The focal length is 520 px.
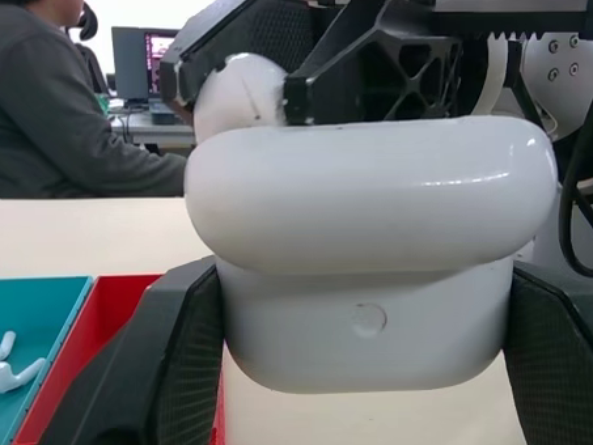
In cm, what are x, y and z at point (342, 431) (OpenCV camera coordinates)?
(2.4, 11.1, 26.9)

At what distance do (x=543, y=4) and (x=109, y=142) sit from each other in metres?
0.958

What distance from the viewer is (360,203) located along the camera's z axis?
0.070 metres

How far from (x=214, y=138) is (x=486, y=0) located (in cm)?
8.8

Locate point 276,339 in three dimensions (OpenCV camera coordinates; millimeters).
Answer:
(-3, 20, 87)

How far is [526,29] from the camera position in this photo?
12.6cm

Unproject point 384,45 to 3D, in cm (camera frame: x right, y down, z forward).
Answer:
(1.8, -3.5, 10.4)

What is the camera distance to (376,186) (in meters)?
0.070

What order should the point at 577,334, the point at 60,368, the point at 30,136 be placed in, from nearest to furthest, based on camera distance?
1. the point at 577,334
2. the point at 60,368
3. the point at 30,136

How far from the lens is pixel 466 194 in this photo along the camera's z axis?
0.225 feet

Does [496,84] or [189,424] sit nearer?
[189,424]

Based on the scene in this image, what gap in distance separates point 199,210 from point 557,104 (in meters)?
0.243

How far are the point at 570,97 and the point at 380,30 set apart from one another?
0.198 metres

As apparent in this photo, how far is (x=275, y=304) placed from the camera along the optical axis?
85mm

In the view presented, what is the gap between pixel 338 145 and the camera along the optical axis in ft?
0.240

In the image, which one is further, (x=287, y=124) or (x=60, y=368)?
(x=60, y=368)

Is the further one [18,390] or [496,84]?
[18,390]

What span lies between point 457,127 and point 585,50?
22.7 centimetres

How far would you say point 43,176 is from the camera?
98.0 centimetres

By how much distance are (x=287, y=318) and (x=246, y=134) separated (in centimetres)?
3.0

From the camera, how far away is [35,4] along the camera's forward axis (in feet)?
3.449

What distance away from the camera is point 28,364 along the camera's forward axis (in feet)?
1.049

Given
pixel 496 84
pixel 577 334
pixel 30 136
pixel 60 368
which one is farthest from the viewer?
pixel 30 136
